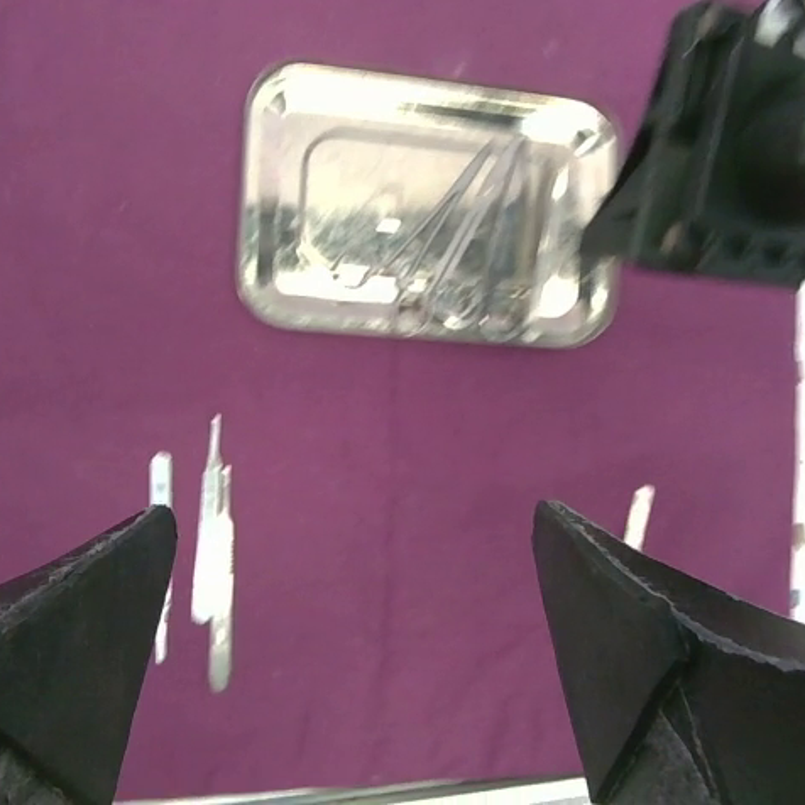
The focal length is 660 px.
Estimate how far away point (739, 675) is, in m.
0.07
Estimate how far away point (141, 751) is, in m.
0.39
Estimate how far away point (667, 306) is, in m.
0.46
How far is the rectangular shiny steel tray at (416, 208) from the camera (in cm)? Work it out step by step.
Actual span ≈ 16.9 cm
Edge pixels: (422, 336), (439, 82)
Span in the image = sqrt((439 - 422)^2 + (336 - 82)^2) = 255 px
Distance from the camera = focal length * actual span / span in the image = 660 * 16.9 / 255 = 43.7 cm
